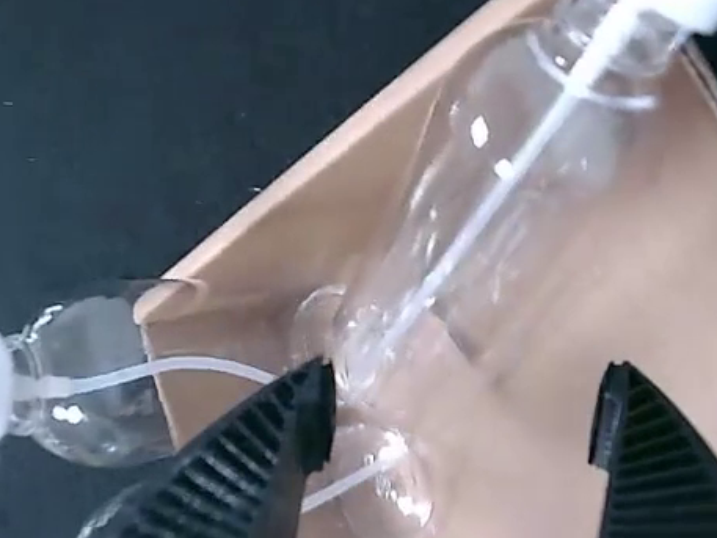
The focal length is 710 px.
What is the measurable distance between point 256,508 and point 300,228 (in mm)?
97

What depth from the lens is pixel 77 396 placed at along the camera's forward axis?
14.5 cm

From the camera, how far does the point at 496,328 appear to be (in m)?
0.190

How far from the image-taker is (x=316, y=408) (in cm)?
12.3

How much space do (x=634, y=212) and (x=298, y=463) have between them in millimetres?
100

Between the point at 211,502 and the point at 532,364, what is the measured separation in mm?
110

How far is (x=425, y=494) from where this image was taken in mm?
204

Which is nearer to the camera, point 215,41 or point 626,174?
point 626,174

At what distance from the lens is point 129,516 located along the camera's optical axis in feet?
0.305

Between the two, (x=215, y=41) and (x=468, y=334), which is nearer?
(x=468, y=334)

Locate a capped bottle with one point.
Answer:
(501, 215)

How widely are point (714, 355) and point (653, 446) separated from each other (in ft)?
0.211

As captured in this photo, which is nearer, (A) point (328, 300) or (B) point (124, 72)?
(A) point (328, 300)

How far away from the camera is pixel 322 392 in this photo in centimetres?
12.6

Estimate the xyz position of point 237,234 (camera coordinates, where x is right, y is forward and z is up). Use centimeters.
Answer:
(-2.9, 17.4, 0.8)

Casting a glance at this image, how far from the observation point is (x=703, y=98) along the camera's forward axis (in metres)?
0.154

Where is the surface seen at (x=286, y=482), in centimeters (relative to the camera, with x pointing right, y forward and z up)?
(-1.1, 10.8, -3.2)

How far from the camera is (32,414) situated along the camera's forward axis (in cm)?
13.8
